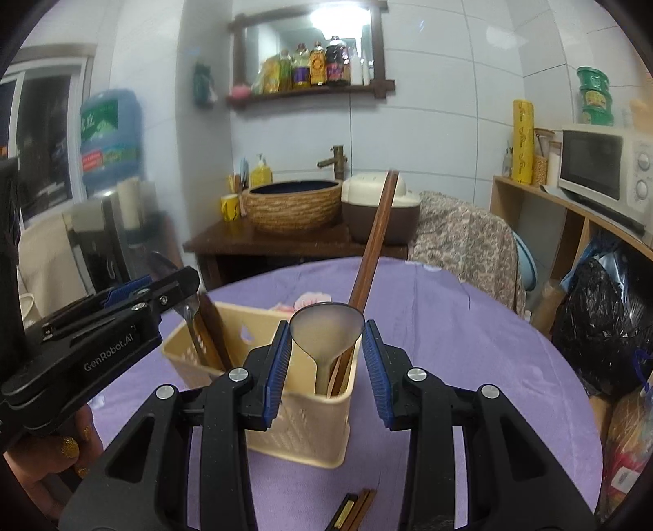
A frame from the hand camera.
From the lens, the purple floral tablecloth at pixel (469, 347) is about 321 millimetres away.
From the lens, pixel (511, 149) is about 824 millimetres away.
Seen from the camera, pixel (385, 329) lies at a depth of 383 millimetres.
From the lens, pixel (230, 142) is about 1070 millimetres away.
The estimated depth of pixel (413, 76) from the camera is 824 millimetres.
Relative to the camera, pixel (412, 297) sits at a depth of 443 millimetres.
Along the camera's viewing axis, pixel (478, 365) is 289 millimetres out.
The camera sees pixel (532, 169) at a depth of 709 millimetres.
